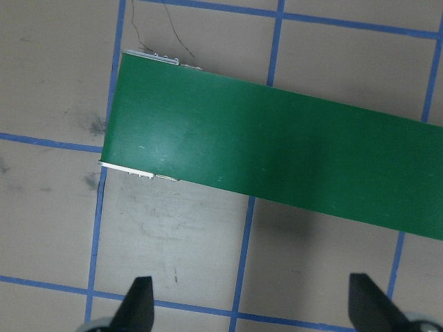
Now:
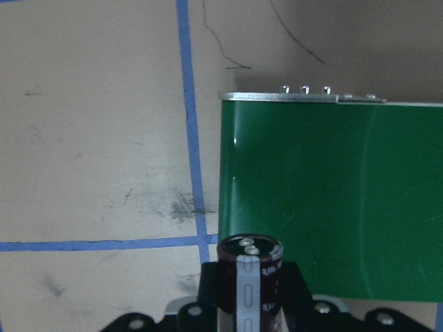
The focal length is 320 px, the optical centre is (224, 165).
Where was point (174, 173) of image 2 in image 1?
[97, 103]
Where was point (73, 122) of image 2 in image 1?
[44, 61]
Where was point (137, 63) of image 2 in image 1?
[89, 35]
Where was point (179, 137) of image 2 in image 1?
[104, 82]
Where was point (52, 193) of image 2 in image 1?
[20, 102]
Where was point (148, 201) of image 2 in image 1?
[77, 118]
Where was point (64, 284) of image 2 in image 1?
[10, 165]
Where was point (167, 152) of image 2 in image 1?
[96, 90]
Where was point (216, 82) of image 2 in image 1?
hidden
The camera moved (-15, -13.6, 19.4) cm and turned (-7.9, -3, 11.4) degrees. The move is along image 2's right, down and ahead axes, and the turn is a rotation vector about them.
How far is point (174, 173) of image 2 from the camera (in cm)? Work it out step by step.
Same point in image 1: (97, 103)
Lens distortion: small
With the camera's turn undone = (97, 103) rotated by (7.9, 3, -11.4) degrees = (98, 83)
Shift in y = 83 - 173 = -90 px
Pixels from centre = 83 - 165 = -82 px
Depth = (focal length × move down - pixels from centre × move ahead) / shift = (320 × (-13.6) - (-82) × 19.4) / (-90) = (-4352 - (-1590.8)) / (-90) = -2761.2 / (-90) = 30.7 cm
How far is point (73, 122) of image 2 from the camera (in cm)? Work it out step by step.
Same point in image 1: (44, 61)
Lens distortion: small
With the camera's turn undone = (44, 61) rotated by (7.9, 3, -11.4) degrees = (36, 52)
Shift in y = 52 - 122 = -70 px
Pixels from centre = 52 - 165 = -113 px
Depth = (focal length × move down - pixels from centre × move ahead) / shift = (320 × (-13.6) - (-113) × 19.4) / (-70) = (-4352 - (-2192.2)) / (-70) = -2159.8 / (-70) = 30.9 cm
